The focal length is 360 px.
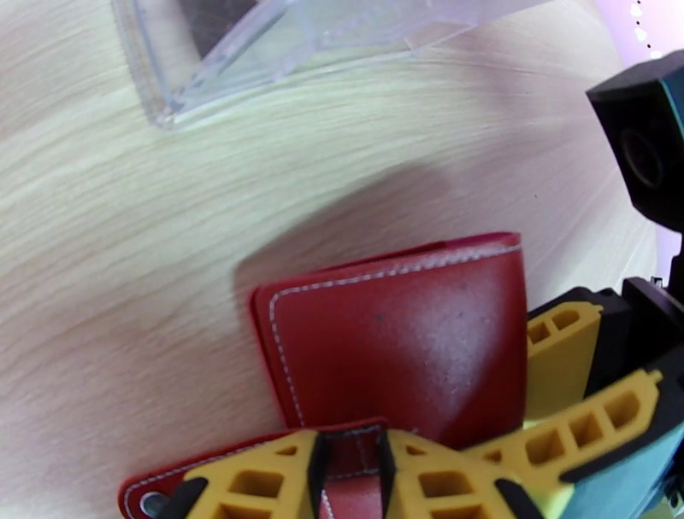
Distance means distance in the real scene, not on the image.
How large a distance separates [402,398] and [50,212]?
0.10m

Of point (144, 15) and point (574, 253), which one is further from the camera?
point (574, 253)

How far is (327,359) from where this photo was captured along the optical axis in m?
0.09

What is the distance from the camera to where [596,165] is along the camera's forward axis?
0.699 ft

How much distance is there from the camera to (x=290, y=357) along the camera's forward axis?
0.09 meters

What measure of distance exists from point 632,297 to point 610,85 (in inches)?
3.12

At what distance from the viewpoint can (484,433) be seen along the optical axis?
0.302ft

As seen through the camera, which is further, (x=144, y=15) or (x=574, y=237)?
(x=574, y=237)

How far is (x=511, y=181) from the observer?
0.480ft

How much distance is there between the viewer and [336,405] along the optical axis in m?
0.09

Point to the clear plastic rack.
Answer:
(324, 37)

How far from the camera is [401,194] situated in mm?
113

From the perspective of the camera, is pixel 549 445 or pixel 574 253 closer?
pixel 549 445

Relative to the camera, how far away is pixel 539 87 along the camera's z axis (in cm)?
16.5

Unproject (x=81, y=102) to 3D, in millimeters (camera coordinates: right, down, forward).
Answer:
(-66, -41, 63)

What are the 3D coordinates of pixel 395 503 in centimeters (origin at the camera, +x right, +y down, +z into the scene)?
(1.1, 5.1, 6.4)

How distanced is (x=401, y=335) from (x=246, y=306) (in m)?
0.04
